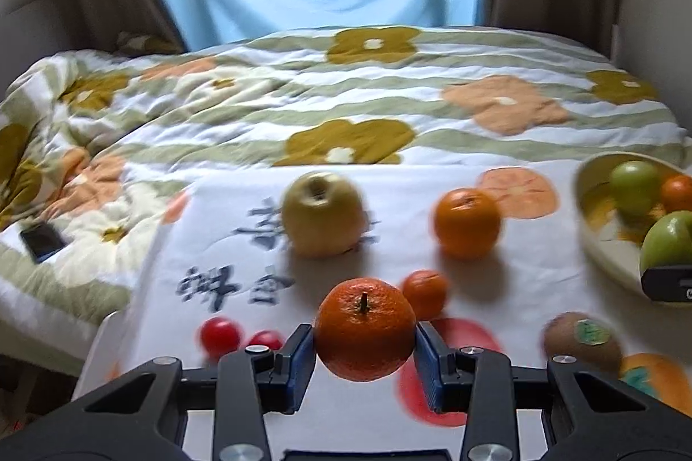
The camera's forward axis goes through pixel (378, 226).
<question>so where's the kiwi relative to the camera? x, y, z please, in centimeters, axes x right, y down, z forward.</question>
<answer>13.8, 6.6, 23.8</answer>
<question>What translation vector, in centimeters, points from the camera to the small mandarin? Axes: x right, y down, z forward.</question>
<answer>4.2, 3.9, 29.1</answer>
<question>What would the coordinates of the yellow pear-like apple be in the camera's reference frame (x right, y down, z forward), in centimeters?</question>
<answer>-3.2, -1.8, 32.0</answer>
